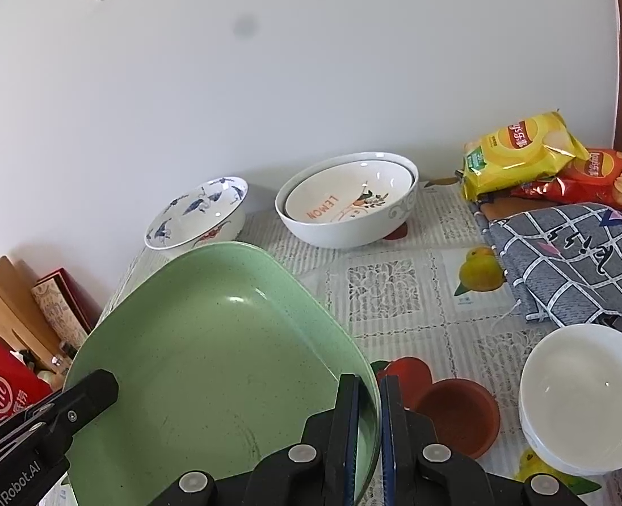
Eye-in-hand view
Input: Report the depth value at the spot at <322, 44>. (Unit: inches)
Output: Roughly 18.0 inches.
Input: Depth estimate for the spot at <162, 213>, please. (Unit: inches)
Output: Roughly 21.9 inches.
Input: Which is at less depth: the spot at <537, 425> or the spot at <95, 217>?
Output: The spot at <537, 425>.
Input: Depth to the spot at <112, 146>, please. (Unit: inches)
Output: Roughly 22.5 inches.
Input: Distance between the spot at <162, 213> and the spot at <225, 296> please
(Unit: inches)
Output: Roughly 17.5 inches.
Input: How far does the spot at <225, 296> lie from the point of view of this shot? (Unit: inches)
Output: Roughly 6.9 inches.
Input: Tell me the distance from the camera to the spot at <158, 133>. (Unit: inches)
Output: Roughly 21.9 inches.
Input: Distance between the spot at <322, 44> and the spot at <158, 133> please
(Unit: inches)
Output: Roughly 12.2 inches.
